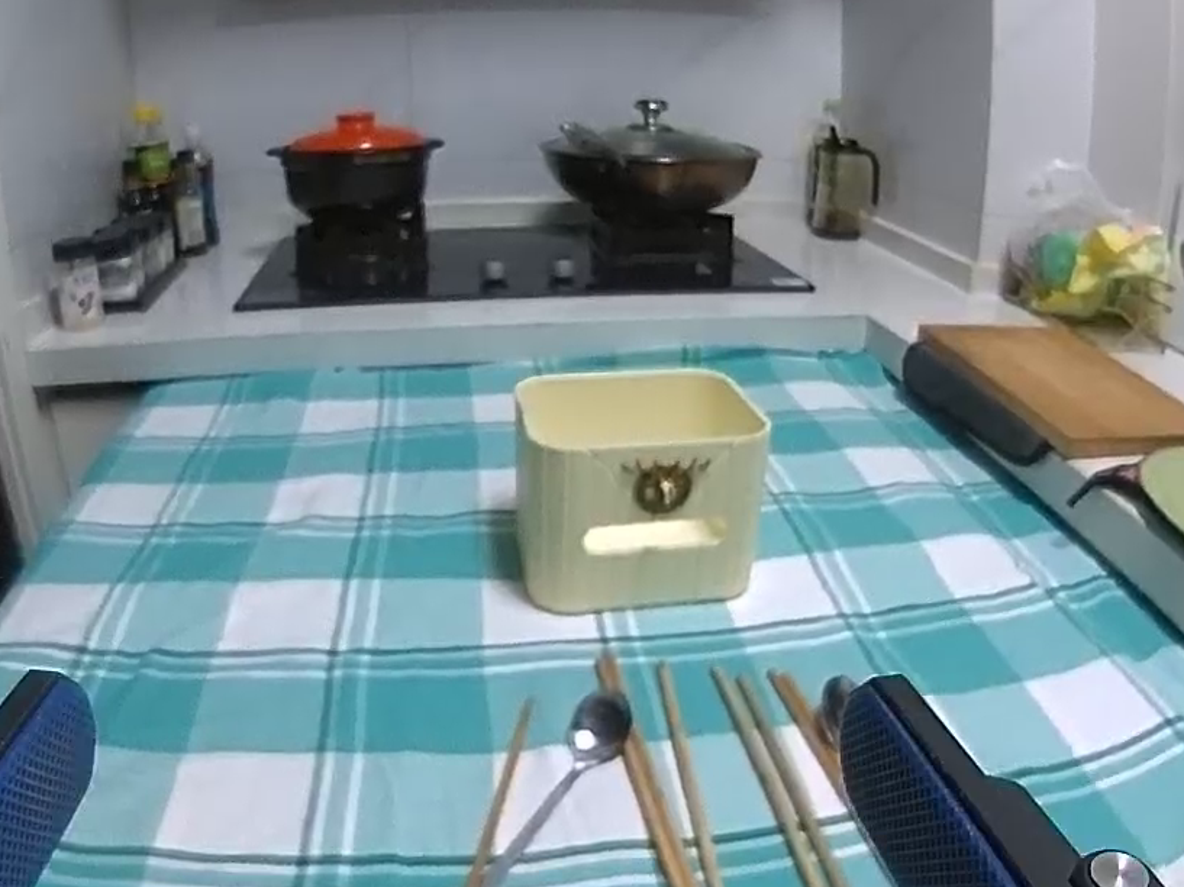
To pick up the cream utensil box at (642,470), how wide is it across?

16.2 cm

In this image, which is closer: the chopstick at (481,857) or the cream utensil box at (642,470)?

the chopstick

